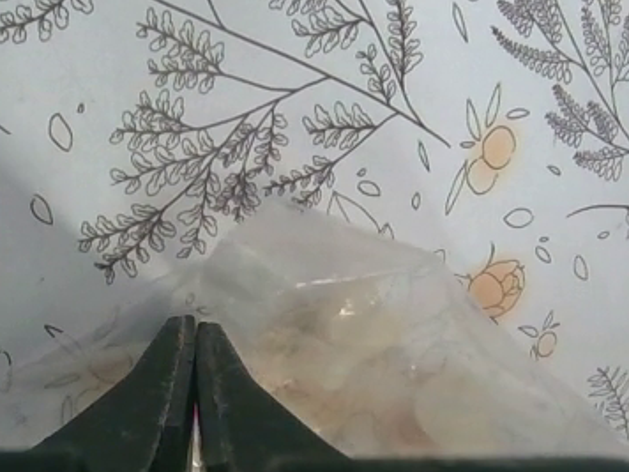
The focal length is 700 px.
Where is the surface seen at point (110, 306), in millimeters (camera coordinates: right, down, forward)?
(-42, 15, 139)

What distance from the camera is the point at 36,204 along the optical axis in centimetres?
12.6

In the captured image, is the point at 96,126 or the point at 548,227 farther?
the point at 548,227

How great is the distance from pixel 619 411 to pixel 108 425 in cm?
19.7

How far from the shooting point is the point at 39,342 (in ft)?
0.436

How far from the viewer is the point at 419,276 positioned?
17.8 cm

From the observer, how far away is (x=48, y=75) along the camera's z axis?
12.1cm

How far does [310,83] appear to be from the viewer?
14.9 cm

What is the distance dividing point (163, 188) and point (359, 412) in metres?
0.081

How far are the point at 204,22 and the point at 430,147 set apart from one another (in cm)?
6.3

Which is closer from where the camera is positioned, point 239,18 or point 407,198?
point 239,18

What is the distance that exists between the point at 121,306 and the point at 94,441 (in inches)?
2.52

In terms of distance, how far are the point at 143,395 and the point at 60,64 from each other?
0.064 m

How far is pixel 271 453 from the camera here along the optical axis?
3.10 inches

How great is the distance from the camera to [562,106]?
18.7 cm

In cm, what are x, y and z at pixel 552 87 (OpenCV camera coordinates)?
(5.8, -3.7, 18.4)

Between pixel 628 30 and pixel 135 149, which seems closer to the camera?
pixel 135 149

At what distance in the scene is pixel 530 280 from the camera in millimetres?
199

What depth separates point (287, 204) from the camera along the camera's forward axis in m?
0.154

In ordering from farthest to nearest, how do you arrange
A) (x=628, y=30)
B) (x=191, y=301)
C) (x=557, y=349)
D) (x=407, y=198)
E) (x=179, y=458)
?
(x=557, y=349) > (x=628, y=30) > (x=407, y=198) > (x=191, y=301) > (x=179, y=458)

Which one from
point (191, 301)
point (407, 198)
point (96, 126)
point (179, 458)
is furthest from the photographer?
point (407, 198)

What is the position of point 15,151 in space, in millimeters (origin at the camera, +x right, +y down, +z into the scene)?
(-55, -16, 121)
